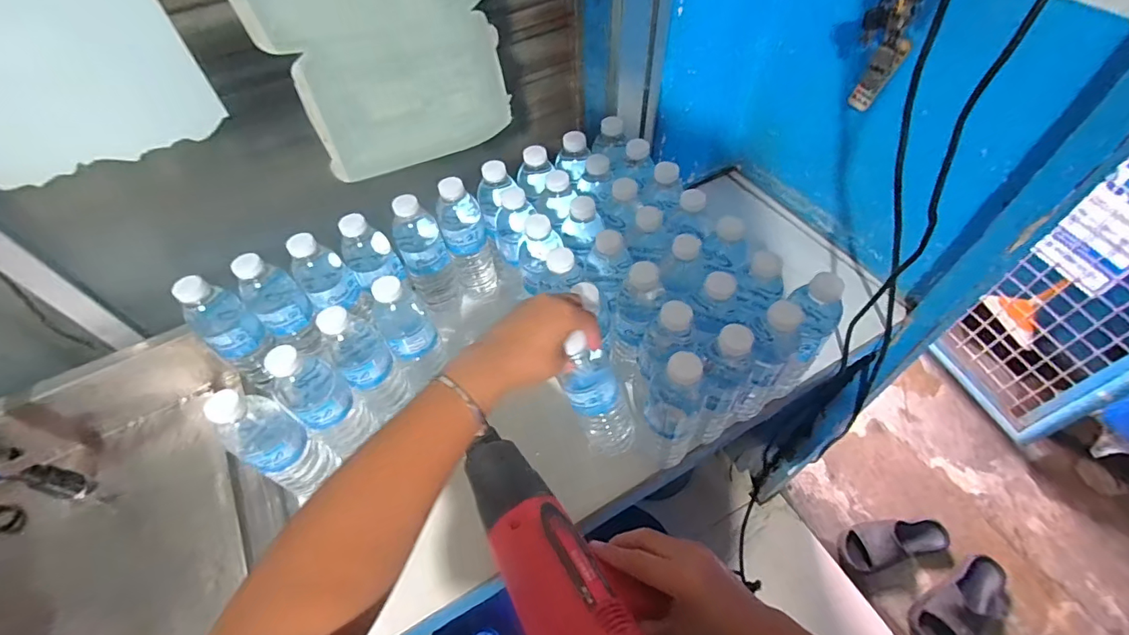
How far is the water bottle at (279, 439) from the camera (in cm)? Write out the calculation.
Endpoints: (211, 394), (318, 487)
Actual size ≈ 14.7 cm
Size in the image = √((318 - 211)² + (487 - 394)²) = 142 px
Focal length ≈ 480 px
Distance from the camera = focal length × actual size / size in the image = 480 × 14.7 / 142 = 49.7 cm
